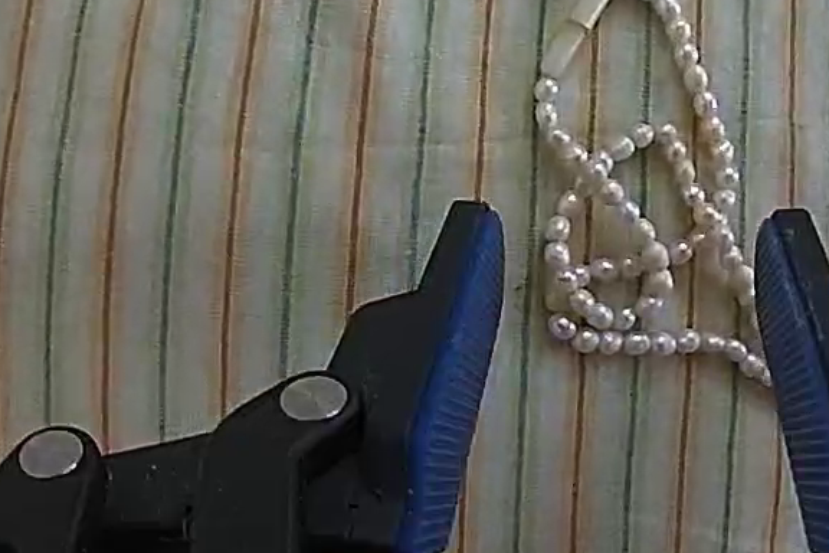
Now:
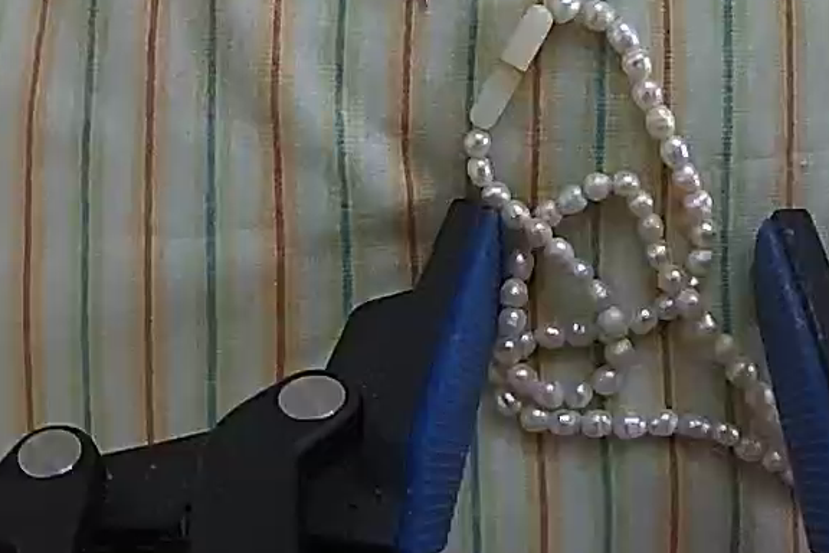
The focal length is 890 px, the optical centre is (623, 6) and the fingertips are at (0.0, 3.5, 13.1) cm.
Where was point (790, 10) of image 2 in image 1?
[795, 2]
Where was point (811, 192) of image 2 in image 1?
[805, 153]
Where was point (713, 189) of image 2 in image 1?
[733, 139]
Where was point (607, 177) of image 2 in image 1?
[651, 127]
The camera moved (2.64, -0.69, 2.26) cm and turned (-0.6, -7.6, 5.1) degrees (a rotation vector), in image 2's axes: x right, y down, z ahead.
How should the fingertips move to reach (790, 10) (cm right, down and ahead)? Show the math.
Same point in image 1: (795, 2)
Lens distortion: small
Without the rotation = (795, 2) rotated by (0.6, 7.6, -5.1) degrees = (920, -29)
Parallax in x = 920 − 790 = 130 px
Pixels from centre = 920 − 623 = 297 px
Depth = (focal length × move right − pixels from centre × move ahead) ÷ parallax = (890 × 2.64 − 297 × 2.26) ÷ 130 = (2349.6 − 671.22) ÷ 130 = 1678.38 ÷ 130 = 12.9 cm
Right of the camera = (x − centre x) × depth ÷ focal length = (790 − 623) × 12.9 ÷ 890 = 2.4 cm
Down from the camera = (y − centre y) × depth ÷ focal length = (10 − 6) × 12.9 ÷ 890 = 0.1 cm
From the fingertips = (right, down, depth) − fingertips = (2.4, 0.1, 12.9) − (0.0, 3.5, 13.1) = (2.4, -3.4, -0.2) cm
Would the fingertips close on that exact spot? no
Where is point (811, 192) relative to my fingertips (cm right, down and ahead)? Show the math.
Same point in image 1: (805, 153)
Lens distortion: small
Without the rotation = (805, 153) rotated by (0.6, 7.6, -5.1) degrees = (944, 126)
Parallax in x = 944 − 811 = 133 px
Pixels from centre = 944 − 623 = 321 px
Depth = (focal length × move right − pixels from centre × move ahead) ÷ parallax = (890 × 2.64 − 321 × 2.26) ÷ 133 = (2349.6 − 725.46) ÷ 133 = 1624.14 ÷ 133 = 12.2 cm
Right of the camera = (x − centre x) × depth ÷ focal length = (811 − 623) × 12.2 ÷ 890 = 2.6 cm
Down from the camera = (y − centre y) × depth ÷ focal length = (192 − 6) × 12.2 ÷ 890 = 2.5 cm
From the fingertips = (right, down, depth) − fingertips = (2.6, 2.5, 12.2) − (0.0, 3.5, 13.1) = (2.6, -1.0, -0.9) cm
Would the fingertips close on that exact spot? maybe
